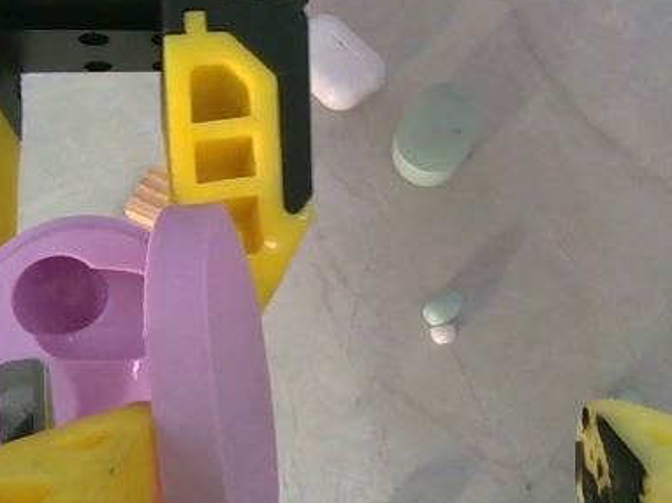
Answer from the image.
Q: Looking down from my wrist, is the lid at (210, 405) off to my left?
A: yes
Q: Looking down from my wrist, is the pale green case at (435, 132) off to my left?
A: no
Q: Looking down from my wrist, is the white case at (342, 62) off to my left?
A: yes
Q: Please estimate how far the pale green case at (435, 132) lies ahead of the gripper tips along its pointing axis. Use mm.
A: 280 mm
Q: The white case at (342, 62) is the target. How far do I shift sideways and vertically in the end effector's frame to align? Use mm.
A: left by 18 mm, down by 43 mm
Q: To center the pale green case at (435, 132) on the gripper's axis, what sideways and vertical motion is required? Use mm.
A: right by 33 mm, down by 71 mm
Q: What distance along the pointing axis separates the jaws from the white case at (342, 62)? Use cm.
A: 31.7 cm
